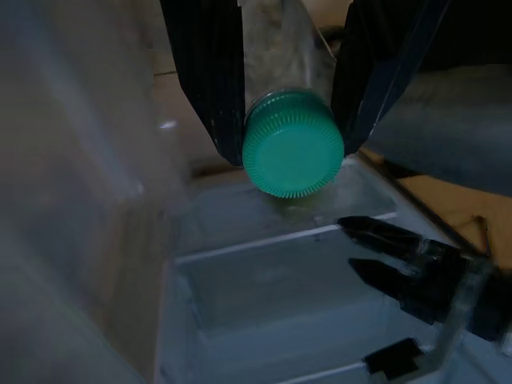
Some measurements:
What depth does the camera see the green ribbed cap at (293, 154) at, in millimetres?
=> 88
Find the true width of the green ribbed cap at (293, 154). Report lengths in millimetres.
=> 27
